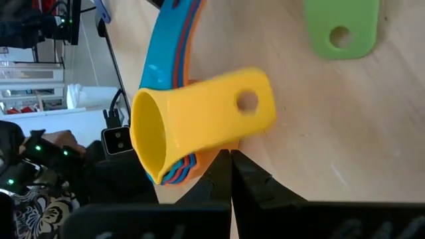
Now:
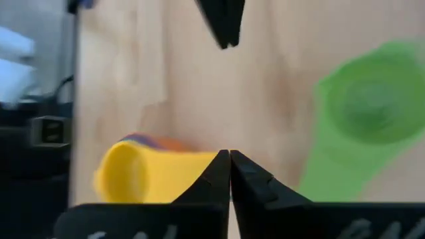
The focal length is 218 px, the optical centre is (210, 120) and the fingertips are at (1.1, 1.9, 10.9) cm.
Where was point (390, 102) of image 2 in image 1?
out of view
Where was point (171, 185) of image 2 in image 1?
[193, 125]
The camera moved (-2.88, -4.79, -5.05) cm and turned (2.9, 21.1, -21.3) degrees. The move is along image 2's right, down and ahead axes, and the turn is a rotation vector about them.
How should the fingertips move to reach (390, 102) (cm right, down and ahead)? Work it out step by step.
Match in image 1: out of view, so can't triangulate
Estimated depth ≈ 15.4 cm
Right of the camera ≈ 12.9 cm
Down from the camera ≈ -1.3 cm
From the fingertips = (right, down, depth) - fingertips = (12.9, -1.3, 15.4) - (1.1, 1.9, 10.9) = (11.8, -3.2, 4.5) cm
Between the fingers? no
